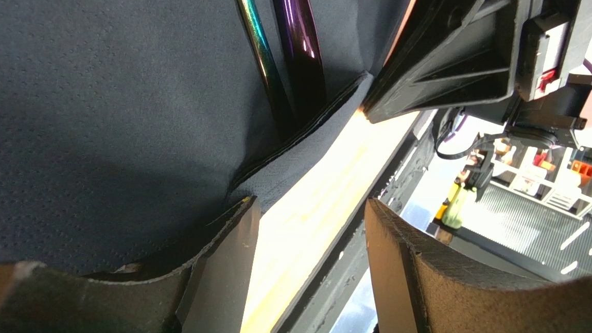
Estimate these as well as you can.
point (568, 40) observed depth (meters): 0.14
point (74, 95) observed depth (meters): 0.08
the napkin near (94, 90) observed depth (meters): 0.08
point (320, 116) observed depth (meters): 0.16
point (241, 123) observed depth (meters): 0.13
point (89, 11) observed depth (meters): 0.07
